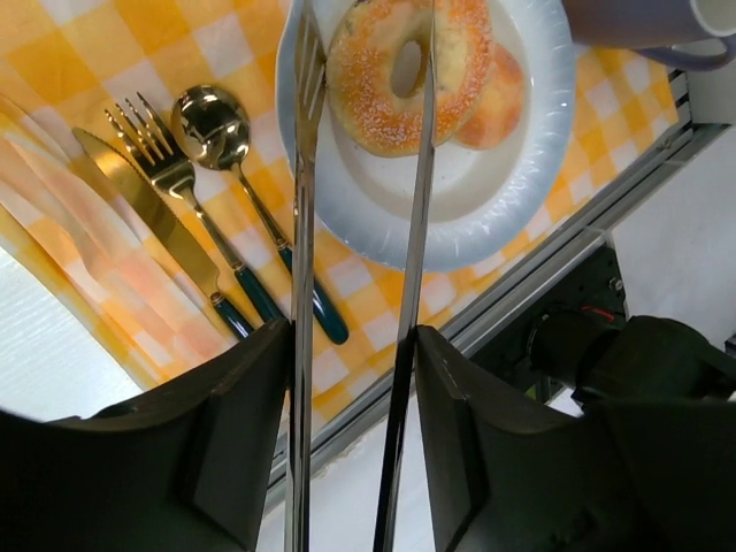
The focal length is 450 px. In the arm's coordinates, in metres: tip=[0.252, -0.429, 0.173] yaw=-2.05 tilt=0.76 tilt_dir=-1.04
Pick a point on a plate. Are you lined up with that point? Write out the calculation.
Plate: pixel (489, 192)
Going straight down, the gripper lands at: (250, 251)
Offset right in the picture ~ 0.160 m
Offset up in the picture ~ 0.034 m
Picture right, in the arm's axes = (cos(yaw), sin(yaw)) = (cos(-2.05), sin(-2.05)) = (-0.461, -0.887)
Picture up, in the arm's axes = (-sin(yaw), cos(yaw)) = (0.887, -0.461)
Move = offset right * picture right + offset up * picture up = 0.160 * (-0.461, -0.887) + 0.034 * (0.887, -0.461) = (-0.044, -0.158) m
New position = tip + move = (0.252, -0.429) + (-0.044, -0.158) = (0.208, -0.587) m
Distance to move = sqrt((-0.044)**2 + (-0.158)**2) = 0.164 m
Lined up (within 0.02 m)? 0.164 >= 0.02, so no
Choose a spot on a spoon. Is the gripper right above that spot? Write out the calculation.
Spoon: pixel (211, 125)
Going straight down, the gripper lands at: (250, 251)
Offset right in the picture ~ -0.021 m
Offset up in the picture ~ 0.073 m
Picture right, in the arm's axes = (cos(yaw), sin(yaw)) = (cos(-2.05), sin(-2.05)) = (-0.461, -0.887)
Picture up, in the arm's axes = (-sin(yaw), cos(yaw)) = (0.887, -0.461)
Move = offset right * picture right + offset up * picture up = -0.021 * (-0.461, -0.887) + 0.073 * (0.887, -0.461) = (0.074, -0.015) m
New position = tip + move = (0.252, -0.429) + (0.074, -0.015) = (0.326, -0.444) m
Distance to move = sqrt(0.074**2 + (-0.015)**2) = 0.076 m
Lined up (within 0.02 m)? 0.076 >= 0.02, so no
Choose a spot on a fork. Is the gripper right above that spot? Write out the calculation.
Fork: pixel (154, 148)
Going straight down, the gripper lands at: (250, 251)
Offset right in the picture ~ -0.047 m
Offset up in the picture ~ 0.061 m
Picture right, in the arm's axes = (cos(yaw), sin(yaw)) = (cos(-2.05), sin(-2.05)) = (-0.461, -0.887)
Picture up, in the arm's axes = (-sin(yaw), cos(yaw)) = (0.887, -0.461)
Move = offset right * picture right + offset up * picture up = -0.047 * (-0.461, -0.887) + 0.061 * (0.887, -0.461) = (0.076, 0.014) m
New position = tip + move = (0.252, -0.429) + (0.076, 0.014) = (0.328, -0.415) m
Distance to move = sqrt(0.076**2 + 0.014**2) = 0.077 m
Lined up (within 0.02 m)? 0.077 >= 0.02, so no
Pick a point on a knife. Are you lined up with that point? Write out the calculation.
Knife: pixel (113, 166)
Going straight down, the gripper lands at: (250, 251)
Offset right in the picture ~ -0.068 m
Offset up in the picture ~ 0.053 m
Picture right, in the arm's axes = (cos(yaw), sin(yaw)) = (cos(-2.05), sin(-2.05)) = (-0.461, -0.887)
Picture up, in the arm's axes = (-sin(yaw), cos(yaw)) = (0.887, -0.461)
Move = offset right * picture right + offset up * picture up = -0.068 * (-0.461, -0.887) + 0.053 * (0.887, -0.461) = (0.078, 0.036) m
New position = tip + move = (0.252, -0.429) + (0.078, 0.036) = (0.330, -0.393) m
Distance to move = sqrt(0.078**2 + 0.036**2) = 0.086 m
Lined up (within 0.02 m)? 0.086 >= 0.02, so no
